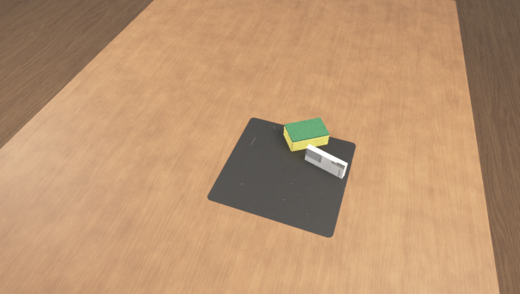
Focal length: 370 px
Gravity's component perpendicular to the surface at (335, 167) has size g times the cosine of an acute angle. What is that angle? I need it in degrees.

90

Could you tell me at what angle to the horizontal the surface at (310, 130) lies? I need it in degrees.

0

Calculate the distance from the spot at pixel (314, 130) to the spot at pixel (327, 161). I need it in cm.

10

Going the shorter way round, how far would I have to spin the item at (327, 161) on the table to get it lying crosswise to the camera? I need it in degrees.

36

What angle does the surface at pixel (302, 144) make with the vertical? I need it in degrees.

1

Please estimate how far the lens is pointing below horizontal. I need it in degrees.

47

